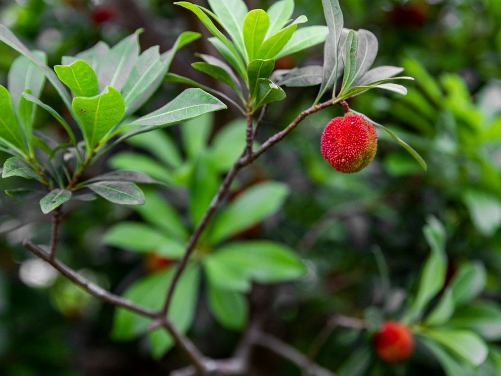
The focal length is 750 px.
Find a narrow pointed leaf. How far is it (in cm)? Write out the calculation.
Position in the image: (179, 110)
Edges: (125, 135), (217, 98)
Span in the image = √((217 − 125)² + (135 − 98)²) = 99 px
Actual span ≈ 3.7 cm
Depth = focal length × actual span ÷ span in the image = 750 × 3.7 ÷ 99 = 28.0 cm
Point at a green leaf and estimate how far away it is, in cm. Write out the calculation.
Position in the image: (429, 272)
Edges: (413, 320), (440, 225)
Span in the image = √((440 − 413)² + (320 − 225)²) = 99 px
Actual span ≈ 5.9 cm
Depth = focal length × actual span ÷ span in the image = 750 × 5.9 ÷ 99 = 44.7 cm
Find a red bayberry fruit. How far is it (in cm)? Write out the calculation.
Position in the image: (349, 143)
Edges: (340, 171), (358, 114)
Span in the image = √((358 − 340)² + (171 − 114)²) = 60 px
Actual span ≈ 2.3 cm
Depth = focal length × actual span ÷ span in the image = 750 × 2.3 ÷ 60 = 28.7 cm
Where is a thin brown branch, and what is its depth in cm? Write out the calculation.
Position in the image: (225, 191)
Edges: (162, 313), (332, 99)
Span in the image = √((332 − 162)² + (313 − 99)²) = 273 px
Actual span ≈ 11.4 cm
Depth = focal length × actual span ÷ span in the image = 750 × 11.4 ÷ 273 = 31.3 cm
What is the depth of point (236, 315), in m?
0.517
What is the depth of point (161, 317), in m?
0.365
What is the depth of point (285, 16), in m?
0.320
